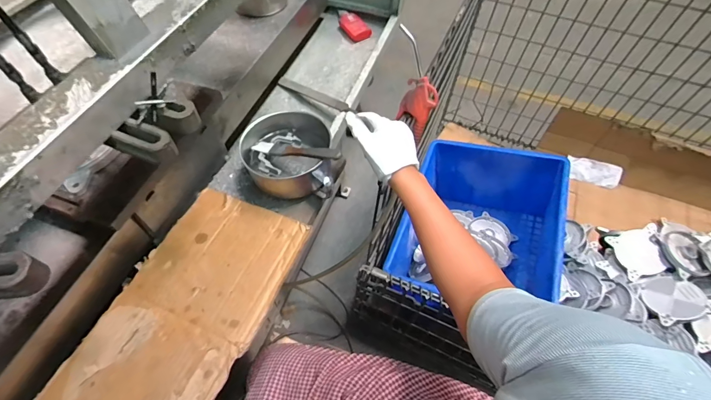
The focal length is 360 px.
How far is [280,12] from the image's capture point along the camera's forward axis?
829 millimetres

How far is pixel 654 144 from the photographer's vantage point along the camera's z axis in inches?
55.11

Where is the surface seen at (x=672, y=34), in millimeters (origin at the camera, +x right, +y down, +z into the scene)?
(924, -483, 1076)

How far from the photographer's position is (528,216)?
1298 mm

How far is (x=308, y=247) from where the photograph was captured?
1.37 metres

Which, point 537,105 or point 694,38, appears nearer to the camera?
point 694,38

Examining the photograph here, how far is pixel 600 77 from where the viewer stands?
1.26 meters

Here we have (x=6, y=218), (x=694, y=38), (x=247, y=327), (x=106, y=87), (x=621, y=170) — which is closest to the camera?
(x=6, y=218)

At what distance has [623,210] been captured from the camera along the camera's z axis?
4.811ft

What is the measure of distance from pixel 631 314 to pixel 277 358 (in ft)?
3.44

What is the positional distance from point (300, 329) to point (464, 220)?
706mm

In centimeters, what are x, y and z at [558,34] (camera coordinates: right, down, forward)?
(67.8, -55.2, 122.1)

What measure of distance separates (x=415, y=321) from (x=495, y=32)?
3.361 feet

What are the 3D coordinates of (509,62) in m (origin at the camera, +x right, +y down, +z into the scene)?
(0.575, -0.514, 1.361)

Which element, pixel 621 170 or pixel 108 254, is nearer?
pixel 108 254

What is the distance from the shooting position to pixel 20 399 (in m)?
0.45

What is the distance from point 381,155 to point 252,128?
0.772ft

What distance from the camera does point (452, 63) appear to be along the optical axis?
57.65 inches

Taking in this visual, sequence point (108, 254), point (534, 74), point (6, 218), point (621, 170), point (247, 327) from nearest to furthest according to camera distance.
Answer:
point (6, 218) < point (247, 327) < point (108, 254) < point (534, 74) < point (621, 170)

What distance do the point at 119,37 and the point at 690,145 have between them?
177.7 centimetres

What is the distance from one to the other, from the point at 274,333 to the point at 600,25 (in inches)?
55.51

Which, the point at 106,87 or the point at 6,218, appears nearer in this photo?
the point at 6,218

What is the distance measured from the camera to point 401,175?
1.710 feet
